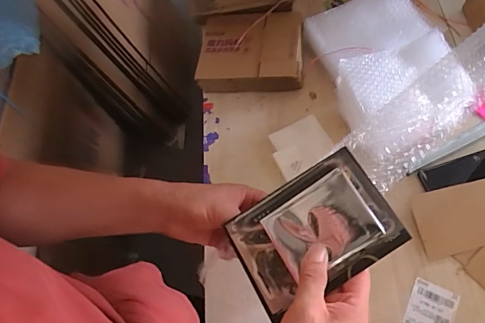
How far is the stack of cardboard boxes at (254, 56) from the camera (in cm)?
88.5
